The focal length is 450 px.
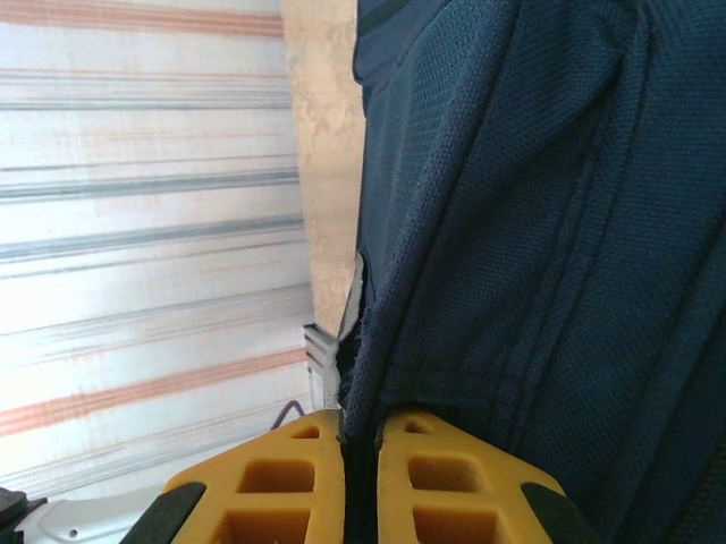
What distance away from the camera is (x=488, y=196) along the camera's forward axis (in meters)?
0.078

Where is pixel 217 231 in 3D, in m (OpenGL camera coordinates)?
(-0.217, 0.057, -0.676)

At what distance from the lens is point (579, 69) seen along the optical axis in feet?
0.252

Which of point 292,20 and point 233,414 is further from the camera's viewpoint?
point 233,414

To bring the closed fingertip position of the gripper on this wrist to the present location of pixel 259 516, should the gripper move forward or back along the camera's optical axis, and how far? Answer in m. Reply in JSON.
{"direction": "back", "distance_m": 0.035}

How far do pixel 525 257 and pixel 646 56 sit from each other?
0.134ft

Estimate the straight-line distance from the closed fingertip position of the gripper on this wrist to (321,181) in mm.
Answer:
510

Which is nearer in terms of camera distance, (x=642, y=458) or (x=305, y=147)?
(x=642, y=458)

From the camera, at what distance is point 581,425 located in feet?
0.276

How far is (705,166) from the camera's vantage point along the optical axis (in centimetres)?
7.7

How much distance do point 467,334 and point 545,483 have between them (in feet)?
0.094

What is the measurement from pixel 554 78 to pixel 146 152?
652 millimetres

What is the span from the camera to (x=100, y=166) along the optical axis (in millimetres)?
600

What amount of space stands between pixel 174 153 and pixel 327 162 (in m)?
0.243

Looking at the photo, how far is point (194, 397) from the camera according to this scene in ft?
2.287

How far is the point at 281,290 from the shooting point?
0.730m

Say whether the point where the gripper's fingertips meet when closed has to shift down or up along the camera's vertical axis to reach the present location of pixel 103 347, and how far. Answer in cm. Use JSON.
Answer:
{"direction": "down", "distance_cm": 7.7}

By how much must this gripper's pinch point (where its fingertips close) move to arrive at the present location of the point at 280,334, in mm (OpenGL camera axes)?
(-132, -75, -647)

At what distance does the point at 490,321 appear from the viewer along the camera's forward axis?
0.085 metres

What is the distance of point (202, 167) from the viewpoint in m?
0.655

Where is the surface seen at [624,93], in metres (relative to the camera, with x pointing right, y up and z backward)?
(0.047, 0.031, -0.079)

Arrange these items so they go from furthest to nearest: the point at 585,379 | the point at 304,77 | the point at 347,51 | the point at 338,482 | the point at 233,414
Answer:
the point at 233,414 > the point at 304,77 > the point at 347,51 > the point at 585,379 > the point at 338,482

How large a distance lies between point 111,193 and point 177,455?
16.23 inches

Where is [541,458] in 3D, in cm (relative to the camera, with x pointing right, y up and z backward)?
(3.5, -3.7, -8.6)

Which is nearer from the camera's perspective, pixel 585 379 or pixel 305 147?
pixel 585 379

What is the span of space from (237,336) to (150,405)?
0.532 ft

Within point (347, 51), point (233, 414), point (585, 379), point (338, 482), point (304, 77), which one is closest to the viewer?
point (338, 482)
